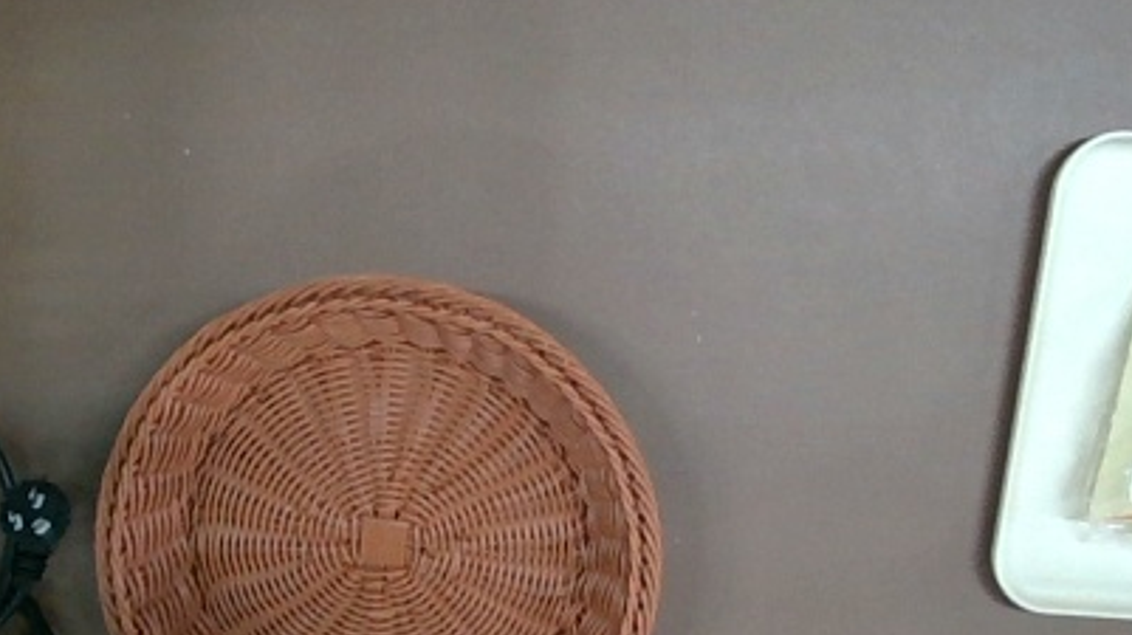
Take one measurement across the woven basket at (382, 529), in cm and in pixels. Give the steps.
Actual span ≈ 28.8 cm
Opposite edges: (100, 548), (659, 548)
Apparent span = 659 - 100 = 559 px
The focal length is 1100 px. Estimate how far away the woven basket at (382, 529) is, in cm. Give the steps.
Depth = focal length × actual span / apparent span = 1100 × 28.8 / 559 = 56.7 cm
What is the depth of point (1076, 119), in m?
0.580
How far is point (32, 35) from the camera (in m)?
0.570
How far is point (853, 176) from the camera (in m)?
0.585
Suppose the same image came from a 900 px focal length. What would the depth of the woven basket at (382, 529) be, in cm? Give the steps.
Depth = focal length × actual span / apparent span = 900 × 28.8 / 559 = 46.4 cm
